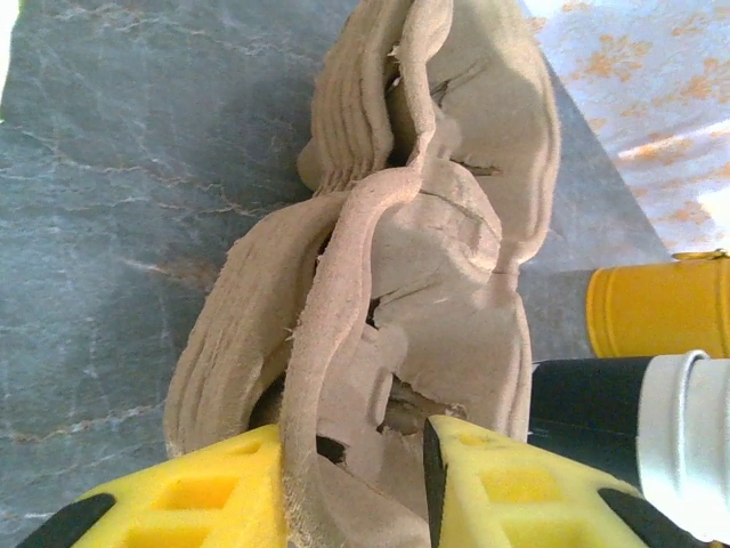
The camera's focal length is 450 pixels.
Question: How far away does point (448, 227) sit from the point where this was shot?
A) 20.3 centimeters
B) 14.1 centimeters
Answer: B

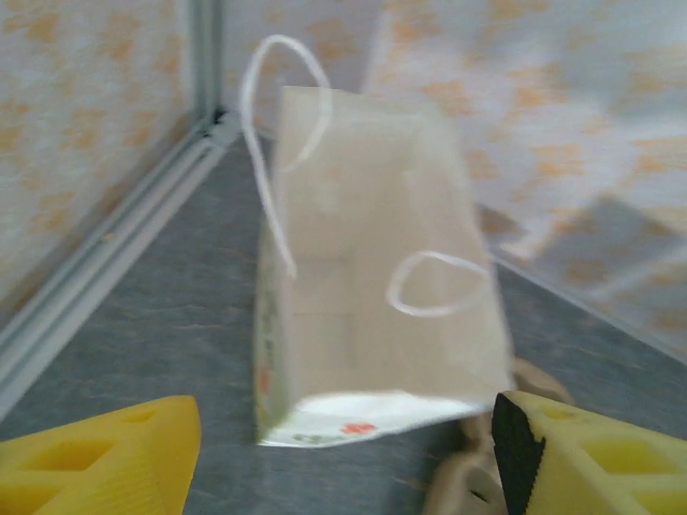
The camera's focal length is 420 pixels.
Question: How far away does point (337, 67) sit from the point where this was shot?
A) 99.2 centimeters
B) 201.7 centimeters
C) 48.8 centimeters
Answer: C

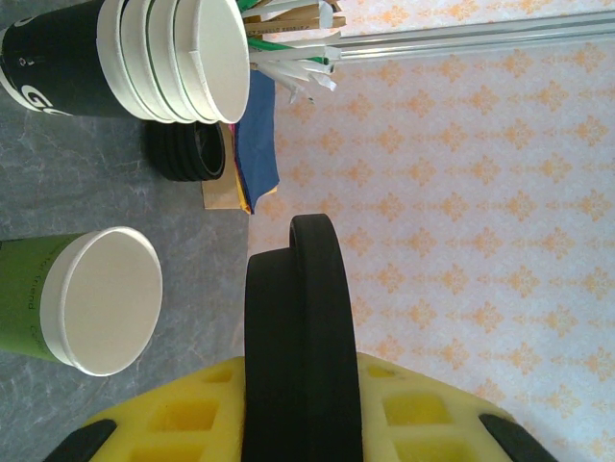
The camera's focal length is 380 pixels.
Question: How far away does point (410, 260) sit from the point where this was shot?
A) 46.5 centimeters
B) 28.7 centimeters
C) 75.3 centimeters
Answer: C

